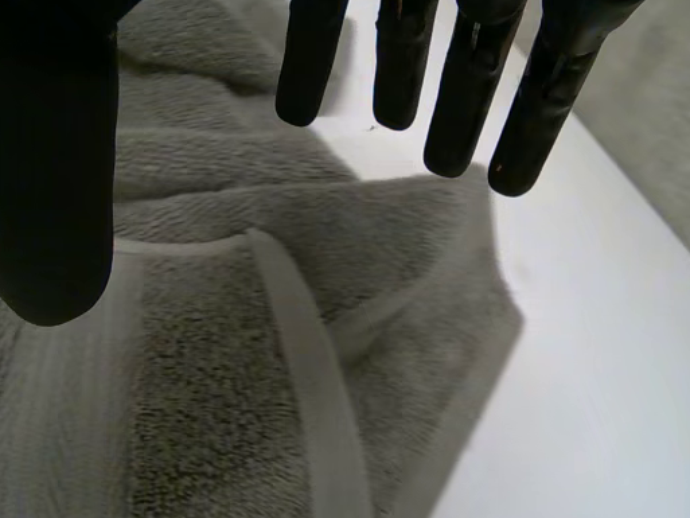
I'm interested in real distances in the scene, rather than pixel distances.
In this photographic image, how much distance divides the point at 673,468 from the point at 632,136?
1.240ft

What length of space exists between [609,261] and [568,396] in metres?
0.162

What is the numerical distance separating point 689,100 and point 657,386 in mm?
324

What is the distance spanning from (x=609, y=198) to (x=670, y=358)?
0.573 feet

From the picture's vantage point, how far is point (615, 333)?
0.490m

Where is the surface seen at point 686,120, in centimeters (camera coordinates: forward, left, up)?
(60.1, -37.3, 15.2)

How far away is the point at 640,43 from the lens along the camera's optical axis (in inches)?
24.37

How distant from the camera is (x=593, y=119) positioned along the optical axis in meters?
0.666

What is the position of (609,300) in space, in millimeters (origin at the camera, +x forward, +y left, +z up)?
(506, -245, -39)

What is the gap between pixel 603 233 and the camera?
1.773ft

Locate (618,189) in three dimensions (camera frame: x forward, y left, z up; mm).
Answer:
(606, -303, 78)

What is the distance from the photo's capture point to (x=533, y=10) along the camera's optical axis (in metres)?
0.691

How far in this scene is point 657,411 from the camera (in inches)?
18.33

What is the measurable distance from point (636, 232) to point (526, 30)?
0.305 meters

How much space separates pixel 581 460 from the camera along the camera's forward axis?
1.346ft

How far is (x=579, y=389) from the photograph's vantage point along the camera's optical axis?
442 millimetres

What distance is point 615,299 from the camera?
20.09 inches
